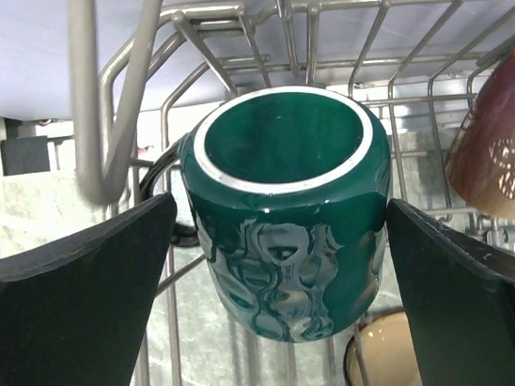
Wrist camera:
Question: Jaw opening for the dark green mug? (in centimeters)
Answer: Somewhere near 6.8 centimeters.

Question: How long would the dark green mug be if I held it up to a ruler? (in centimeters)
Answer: I'd put the dark green mug at 10.2 centimeters.

